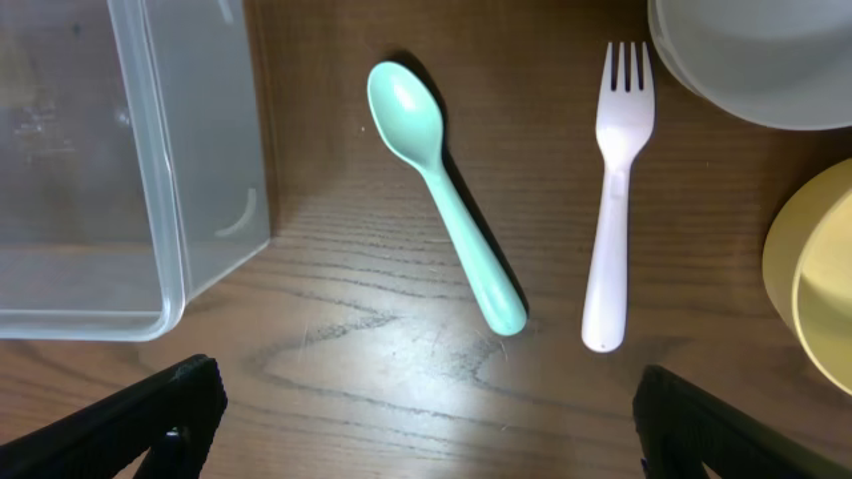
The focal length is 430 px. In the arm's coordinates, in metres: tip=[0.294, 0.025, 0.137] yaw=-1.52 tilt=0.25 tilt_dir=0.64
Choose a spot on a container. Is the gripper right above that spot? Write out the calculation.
Container: at (135, 217)
Where the gripper would land: (460, 245)
Error right in the image ≈ -0.205 m
Error up in the image ≈ 0.006 m
Image right, in the arm's axes = (cos(yaw), sin(yaw)) = (cos(-1.52), sin(-1.52)) = (0.051, -0.999)
Image up, in the arm's axes = (-sin(yaw), cos(yaw)) = (0.999, 0.051)
Move = error right * image right + error up * image up = -0.205 * (0.051, -0.999) + 0.006 * (0.999, 0.051) = (-0.004, 0.205) m
New position = tip + move = (0.294, 0.025) + (-0.004, 0.205) = (0.290, 0.230) m
Length of the move = sqrt((-0.004)^2 + 0.205^2) = 0.205 m
Lined up (within 0.02 m)? 0.205 >= 0.02, so no
